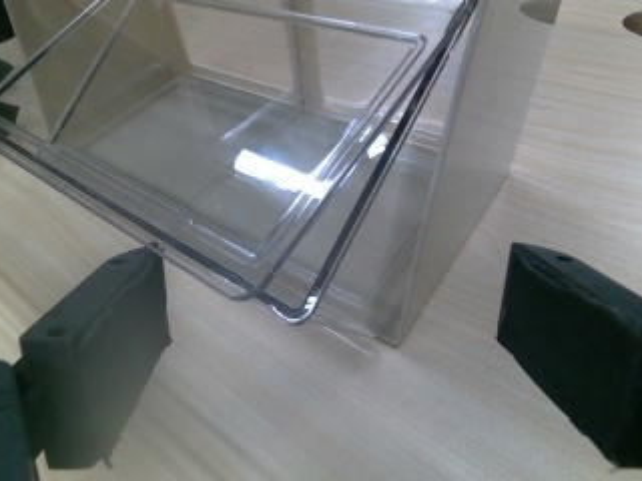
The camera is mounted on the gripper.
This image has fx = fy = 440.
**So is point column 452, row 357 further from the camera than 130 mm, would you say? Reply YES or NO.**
YES

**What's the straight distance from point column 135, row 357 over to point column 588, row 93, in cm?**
About 31.7 cm

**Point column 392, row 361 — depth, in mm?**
About 179 mm

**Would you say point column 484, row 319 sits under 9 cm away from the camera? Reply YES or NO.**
NO

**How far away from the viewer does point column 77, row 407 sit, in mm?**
About 65 mm

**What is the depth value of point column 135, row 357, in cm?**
About 8.1 cm

